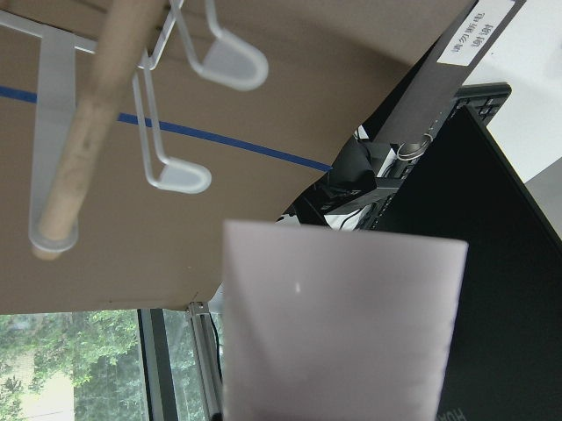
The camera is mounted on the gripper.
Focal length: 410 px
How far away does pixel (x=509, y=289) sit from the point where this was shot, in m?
0.378

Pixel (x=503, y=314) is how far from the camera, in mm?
386

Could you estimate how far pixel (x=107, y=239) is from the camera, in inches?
19.4

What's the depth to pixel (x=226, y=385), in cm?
12.6

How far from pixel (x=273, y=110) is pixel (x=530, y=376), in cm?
34.1

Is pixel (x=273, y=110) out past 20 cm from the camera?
Yes

